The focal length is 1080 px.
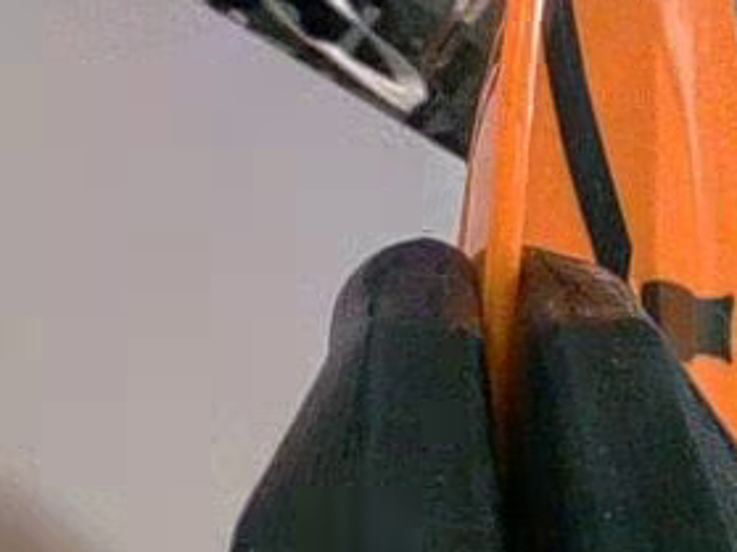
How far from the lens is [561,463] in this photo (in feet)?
0.220

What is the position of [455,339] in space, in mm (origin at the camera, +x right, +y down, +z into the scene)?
(6, 4, 75)

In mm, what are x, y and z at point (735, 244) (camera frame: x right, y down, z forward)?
(80, -7, 231)

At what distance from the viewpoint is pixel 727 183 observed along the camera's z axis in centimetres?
22.4

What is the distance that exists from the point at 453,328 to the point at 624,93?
0.371ft

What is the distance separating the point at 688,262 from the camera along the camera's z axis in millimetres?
220

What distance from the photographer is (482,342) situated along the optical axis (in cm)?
7.9

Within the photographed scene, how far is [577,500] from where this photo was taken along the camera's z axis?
6.5 cm

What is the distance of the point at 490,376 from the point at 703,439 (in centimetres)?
1.5

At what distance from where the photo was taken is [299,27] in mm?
868

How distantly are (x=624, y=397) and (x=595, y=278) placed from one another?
0.018m

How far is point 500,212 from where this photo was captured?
89 mm

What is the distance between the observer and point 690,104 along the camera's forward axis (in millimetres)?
205

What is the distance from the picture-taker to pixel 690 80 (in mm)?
203

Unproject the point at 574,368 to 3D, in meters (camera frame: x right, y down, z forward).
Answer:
(0.014, 0.006, 0.072)
